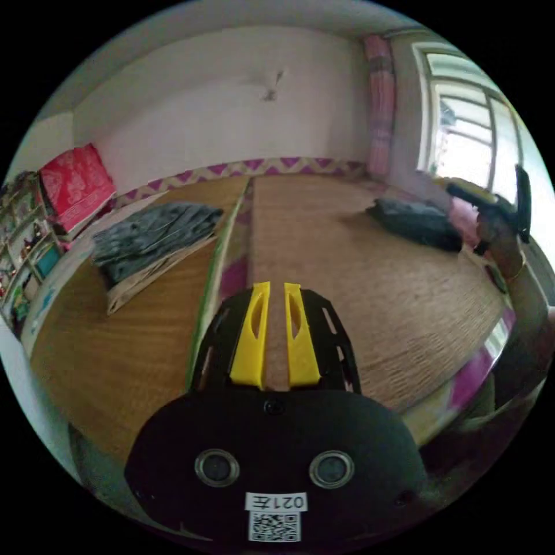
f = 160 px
(1) Is the distance from the camera to the spot at pixel 225,216 greater than the distance to the spot at pixel 229,255? (Y/N)
Solution: Y
(2) How far off is the spot at pixel 424,236 from whoever took this picture? I need it in centimeters.
Solution: 46.1
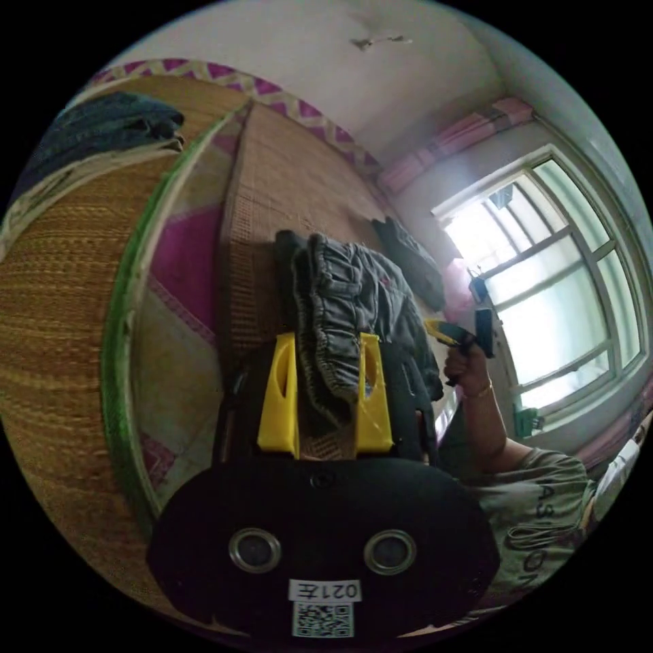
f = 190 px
(3) Is the distance from the camera to the spot at pixel 232,300 greater than the distance to the spot at pixel 439,216? (Y/N)
Solution: N
(4) How far off is the spot at pixel 198,372 from whoever took this picture? I need it in centimeters.
Solution: 14.5
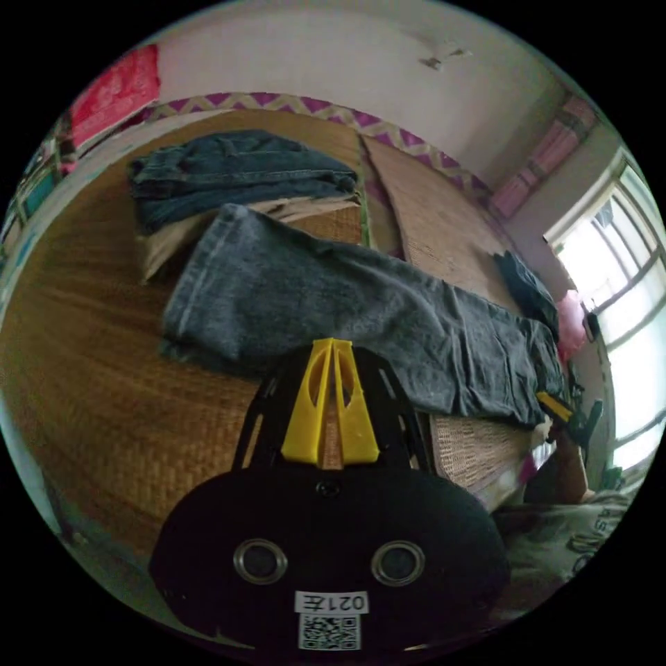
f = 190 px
(5) Is the distance from the camera to the spot at pixel 388,259 greater than the distance to the spot at pixel 422,237? (Y/N)
Solution: N
(6) How far off is the spot at pixel 460,228 from whoever took this picture? I need it in centimeters.
Solution: 60.9
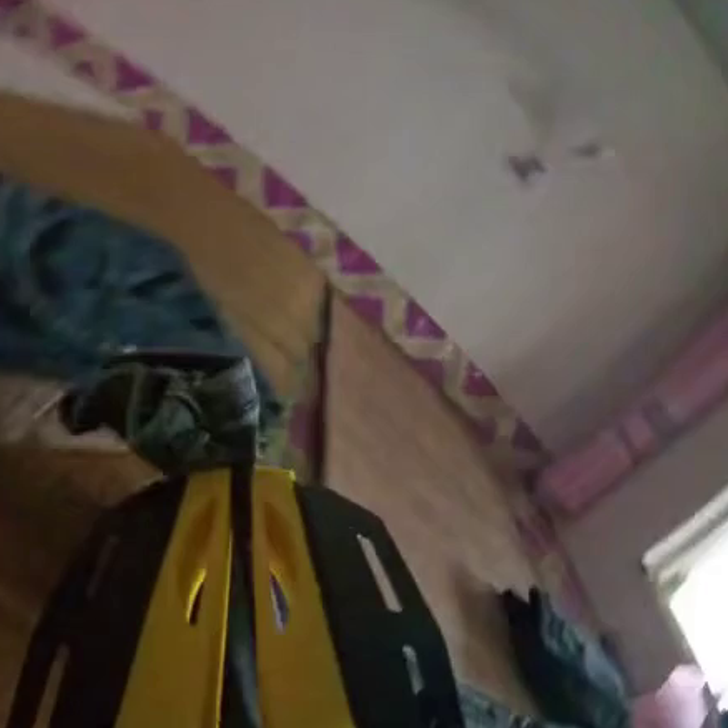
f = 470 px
(7) Is the distance from the camera to the spot at pixel 599,562 greater than the distance to the spot at pixel 398,521? (Y/N)
Solution: Y
(8) How far off is the spot at pixel 155,47 from whoever took this picture? I need it in centimeters.
Solution: 152.6
